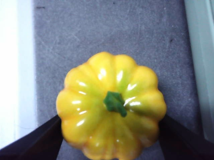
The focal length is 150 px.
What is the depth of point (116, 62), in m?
0.102
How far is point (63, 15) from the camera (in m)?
0.159
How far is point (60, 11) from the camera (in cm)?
16.0
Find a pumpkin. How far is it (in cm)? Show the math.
Pixel: (110, 106)
Edges: (56, 106), (166, 106)
Apparent span = 166 - 56 = 110 px
True span ~ 7.1 cm
Depth = focal length * true span / apparent span = 150 * 7.1 / 110 = 9.7 cm
